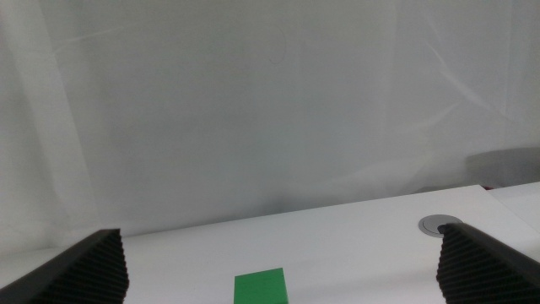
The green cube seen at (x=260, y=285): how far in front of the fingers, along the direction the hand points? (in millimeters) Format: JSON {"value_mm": 210}
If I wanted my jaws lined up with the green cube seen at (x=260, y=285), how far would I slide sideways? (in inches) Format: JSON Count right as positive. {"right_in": -0.6}
